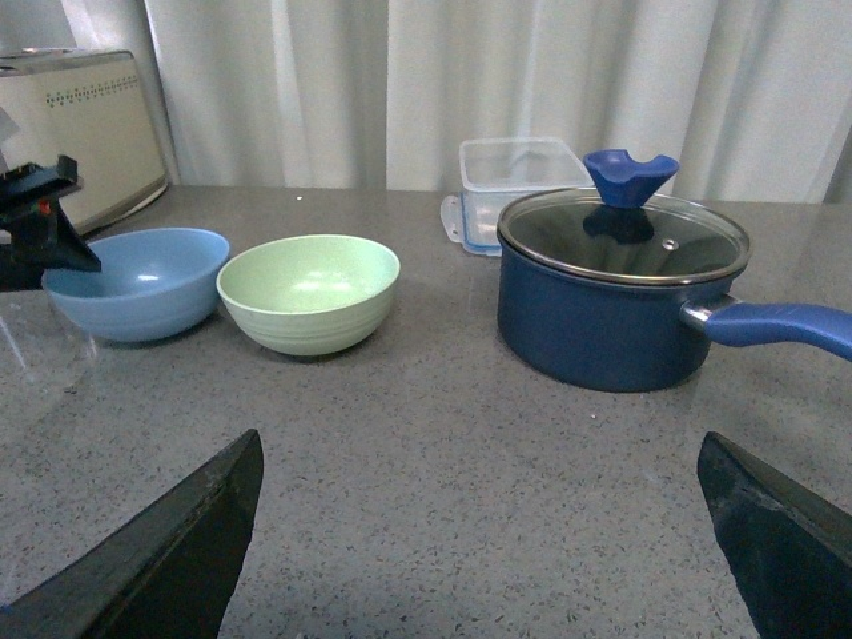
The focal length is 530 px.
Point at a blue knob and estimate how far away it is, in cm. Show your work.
Location: (626, 183)
Opposite edges: (593, 178), (667, 178)
Span in pixels = 667 - 593 = 74 px
Real span: about 4.6 cm
Distance = focal length * real span / span in pixels = 530 * 4.6 / 74 = 32.9 cm
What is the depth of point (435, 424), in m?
0.333
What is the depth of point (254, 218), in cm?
66.6
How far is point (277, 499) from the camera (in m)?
0.281
